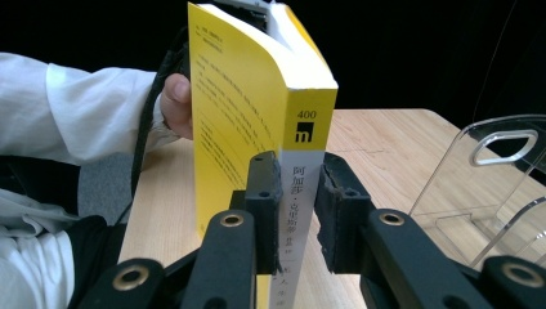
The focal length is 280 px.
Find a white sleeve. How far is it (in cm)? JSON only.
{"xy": [71, 108], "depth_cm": 32.0}
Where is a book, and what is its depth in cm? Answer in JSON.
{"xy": [264, 85], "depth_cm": 9.6}
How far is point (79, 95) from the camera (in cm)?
32.1
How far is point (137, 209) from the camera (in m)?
0.321
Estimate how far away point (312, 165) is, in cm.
9.2
